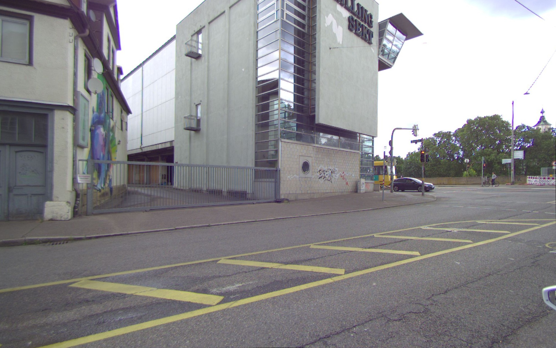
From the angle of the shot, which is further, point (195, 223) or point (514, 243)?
point (195, 223)

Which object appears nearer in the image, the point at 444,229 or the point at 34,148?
the point at 444,229

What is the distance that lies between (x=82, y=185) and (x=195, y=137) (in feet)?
45.1

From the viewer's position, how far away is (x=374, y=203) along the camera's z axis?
608 inches

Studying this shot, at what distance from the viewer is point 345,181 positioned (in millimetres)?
22818

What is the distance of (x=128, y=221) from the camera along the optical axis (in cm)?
919

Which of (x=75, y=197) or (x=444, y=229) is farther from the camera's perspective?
(x=75, y=197)

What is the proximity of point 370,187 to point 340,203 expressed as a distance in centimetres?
1135

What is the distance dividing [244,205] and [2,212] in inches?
338

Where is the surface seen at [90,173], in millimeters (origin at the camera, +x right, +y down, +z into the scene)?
(-8496, -101, 12758)

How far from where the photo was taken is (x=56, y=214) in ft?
30.2

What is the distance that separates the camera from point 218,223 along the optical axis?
31.5 ft

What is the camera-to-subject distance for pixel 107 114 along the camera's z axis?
16.5m

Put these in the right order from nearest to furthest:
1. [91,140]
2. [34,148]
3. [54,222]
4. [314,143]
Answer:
[54,222]
[34,148]
[91,140]
[314,143]

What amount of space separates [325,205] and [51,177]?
11.0m

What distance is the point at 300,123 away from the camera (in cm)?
2015

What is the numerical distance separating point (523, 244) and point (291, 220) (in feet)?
20.0

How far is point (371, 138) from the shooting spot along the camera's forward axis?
84.6 ft

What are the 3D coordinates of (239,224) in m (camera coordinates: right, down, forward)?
(-1.32, 1.49, 9.19)

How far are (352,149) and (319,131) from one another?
4577mm

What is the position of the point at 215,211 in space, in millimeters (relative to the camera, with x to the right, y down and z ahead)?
(-2694, 1407, 11795)

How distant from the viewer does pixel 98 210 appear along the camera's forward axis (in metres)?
11.1

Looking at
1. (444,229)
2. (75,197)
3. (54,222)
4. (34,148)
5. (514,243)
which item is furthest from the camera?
(75,197)
